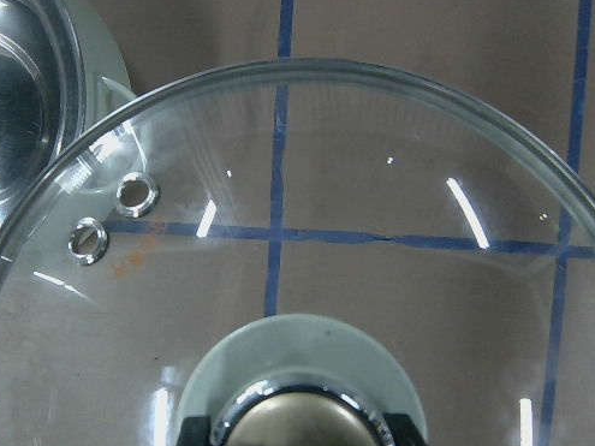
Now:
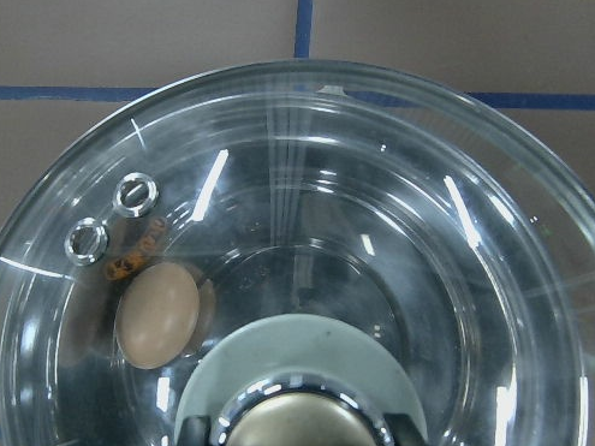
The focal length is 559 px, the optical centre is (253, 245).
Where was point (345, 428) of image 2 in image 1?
moved
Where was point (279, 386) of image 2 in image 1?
moved
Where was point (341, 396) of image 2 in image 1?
moved
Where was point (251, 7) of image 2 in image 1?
out of view
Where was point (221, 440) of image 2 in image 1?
moved
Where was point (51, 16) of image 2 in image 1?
out of view
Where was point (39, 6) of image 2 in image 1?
out of view
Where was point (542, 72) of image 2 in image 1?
out of view
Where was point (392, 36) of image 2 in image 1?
out of view
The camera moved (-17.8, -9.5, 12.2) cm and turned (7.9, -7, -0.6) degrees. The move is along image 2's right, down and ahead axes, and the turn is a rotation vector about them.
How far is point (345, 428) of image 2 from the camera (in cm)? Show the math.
Same point in image 1: it moved, so can't triangulate
Depth by eye ≈ 13.2 cm
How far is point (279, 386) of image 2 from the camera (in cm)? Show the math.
Same point in image 1: it moved, so can't triangulate
Depth by eye ≈ 14.1 cm
